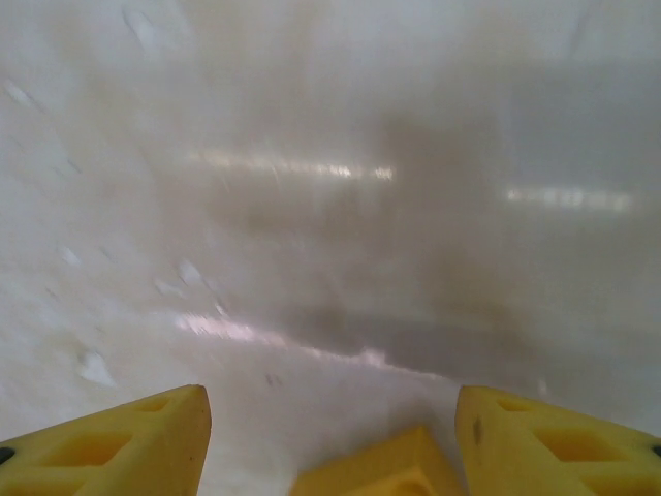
Distance (the spot at (425, 354), the spot at (92, 424)) (inches):
3
distance from camera to the spot at (507, 71) (inches):
4
viewer distance to the spot at (381, 398) (inches):
5
the spot at (81, 173) z-depth (inches):
5
the spot at (81, 173) ↔ the spot at (507, 71) distance (inches):
5
distance between the spot at (381, 398) and the spot at (375, 43) (inches):
4
depth to the spot at (425, 354) (inches):
5
